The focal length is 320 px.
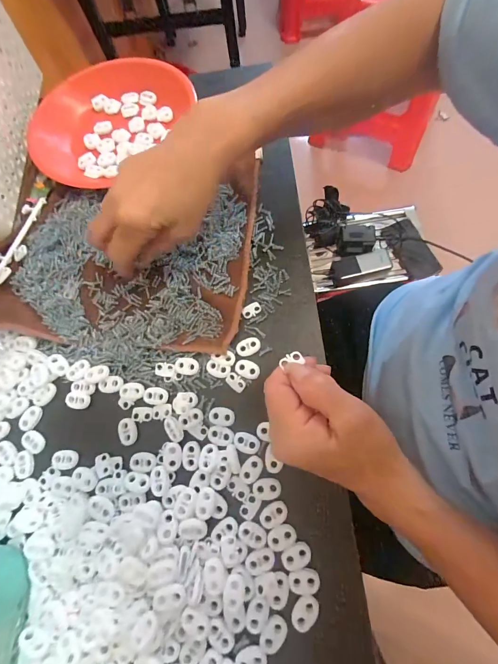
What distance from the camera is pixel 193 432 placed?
0.931ft

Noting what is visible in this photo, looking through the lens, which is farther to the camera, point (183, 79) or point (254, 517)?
point (183, 79)

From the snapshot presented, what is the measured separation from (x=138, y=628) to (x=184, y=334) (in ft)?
0.706

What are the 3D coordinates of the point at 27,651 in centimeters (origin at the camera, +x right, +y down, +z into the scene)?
(-15.6, 22.3, 24.6)

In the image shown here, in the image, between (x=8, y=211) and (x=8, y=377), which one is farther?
(x=8, y=211)

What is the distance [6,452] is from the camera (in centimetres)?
29.3

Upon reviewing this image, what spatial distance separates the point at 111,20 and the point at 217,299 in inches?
44.68

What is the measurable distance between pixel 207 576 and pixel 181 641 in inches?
1.77

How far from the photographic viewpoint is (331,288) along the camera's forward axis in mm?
770

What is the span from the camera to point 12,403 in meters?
0.304

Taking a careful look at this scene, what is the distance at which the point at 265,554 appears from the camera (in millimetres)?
254

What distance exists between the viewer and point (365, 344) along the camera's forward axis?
554 millimetres

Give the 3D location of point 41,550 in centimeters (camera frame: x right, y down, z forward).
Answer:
(-15.9, 16.5, 26.0)

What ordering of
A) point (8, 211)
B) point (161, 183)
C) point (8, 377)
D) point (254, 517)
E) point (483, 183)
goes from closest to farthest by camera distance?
point (161, 183) → point (254, 517) → point (8, 377) → point (8, 211) → point (483, 183)

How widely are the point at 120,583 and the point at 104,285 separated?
0.250 meters

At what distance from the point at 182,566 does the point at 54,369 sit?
19.9 cm

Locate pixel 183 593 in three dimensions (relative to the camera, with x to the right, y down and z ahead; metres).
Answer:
(-0.047, 0.186, 0.247)

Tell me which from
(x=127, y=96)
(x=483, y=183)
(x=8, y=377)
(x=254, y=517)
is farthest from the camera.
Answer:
(x=483, y=183)

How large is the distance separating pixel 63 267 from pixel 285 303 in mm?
236

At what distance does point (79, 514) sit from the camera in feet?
0.882

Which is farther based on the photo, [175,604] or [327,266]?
[327,266]

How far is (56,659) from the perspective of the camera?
0.808ft

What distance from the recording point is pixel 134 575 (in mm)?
248
